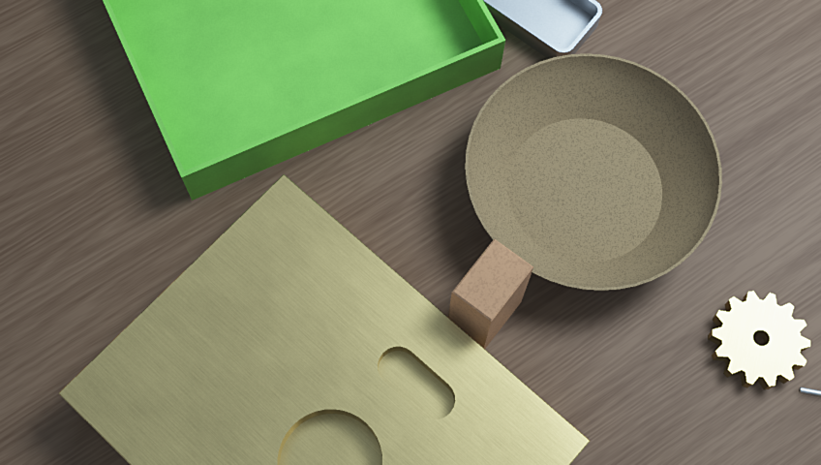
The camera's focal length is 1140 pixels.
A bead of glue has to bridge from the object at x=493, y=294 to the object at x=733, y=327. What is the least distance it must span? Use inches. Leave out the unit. 4.1
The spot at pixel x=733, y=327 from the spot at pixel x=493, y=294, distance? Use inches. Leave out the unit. 5.7
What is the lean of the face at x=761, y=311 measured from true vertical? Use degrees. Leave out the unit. 90
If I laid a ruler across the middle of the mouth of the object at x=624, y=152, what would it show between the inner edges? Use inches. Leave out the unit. 5.4
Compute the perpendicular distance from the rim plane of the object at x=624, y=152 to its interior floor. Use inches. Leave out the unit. 1.2
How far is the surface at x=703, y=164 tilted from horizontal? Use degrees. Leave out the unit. 55
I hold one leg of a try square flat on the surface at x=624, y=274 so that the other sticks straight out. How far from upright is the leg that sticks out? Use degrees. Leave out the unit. 51
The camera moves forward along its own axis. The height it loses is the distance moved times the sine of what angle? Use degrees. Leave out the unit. 70
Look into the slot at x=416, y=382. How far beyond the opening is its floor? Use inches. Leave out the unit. 0.4
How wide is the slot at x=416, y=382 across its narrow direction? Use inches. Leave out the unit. 0.8
